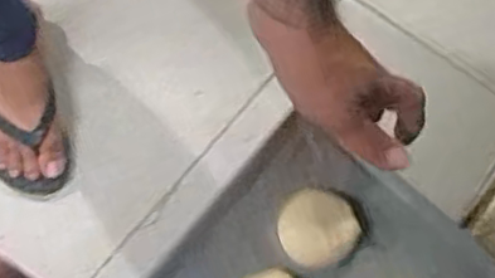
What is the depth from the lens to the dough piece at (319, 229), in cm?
51.5
